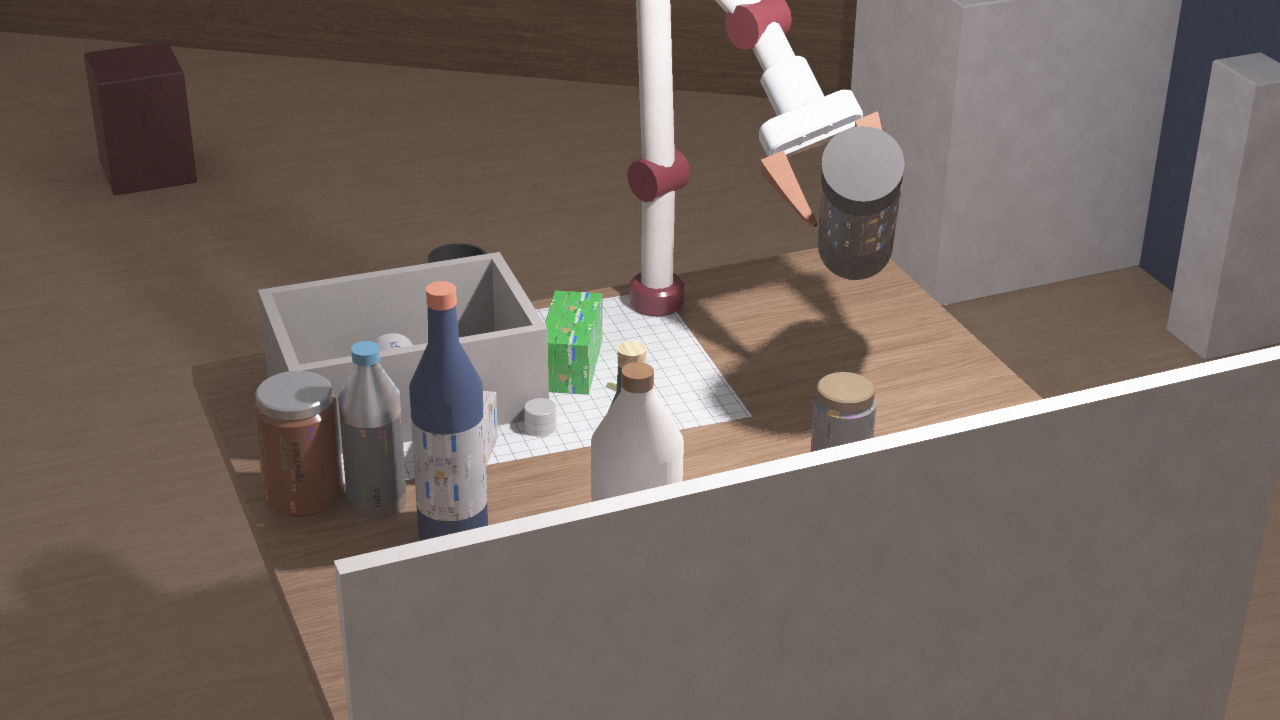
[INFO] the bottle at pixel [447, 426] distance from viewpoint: 1.98 meters
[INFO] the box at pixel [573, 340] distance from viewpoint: 2.31 meters
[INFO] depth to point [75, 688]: 3.07 meters
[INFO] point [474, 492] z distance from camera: 2.04 meters
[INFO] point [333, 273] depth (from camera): 4.25 meters
